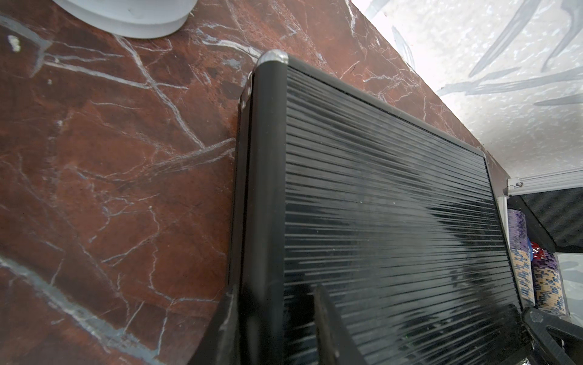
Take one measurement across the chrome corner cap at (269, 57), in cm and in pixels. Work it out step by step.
Actual size: about 1.7 cm
Edge pixels: (258, 58), (288, 56)
Apparent size = sqrt((288 - 258)^2 + (58 - 56)^2) = 30 px
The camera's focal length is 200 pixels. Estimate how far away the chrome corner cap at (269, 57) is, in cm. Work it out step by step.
Depth = focal length * actual size / apparent size = 200 * 1.7 / 30 = 11.3 cm
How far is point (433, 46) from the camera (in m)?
0.344
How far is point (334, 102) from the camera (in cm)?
13.6
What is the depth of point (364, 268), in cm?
11.6
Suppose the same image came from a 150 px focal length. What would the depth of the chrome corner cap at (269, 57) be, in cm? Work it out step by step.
Depth = focal length * actual size / apparent size = 150 * 1.7 / 30 = 8.5 cm
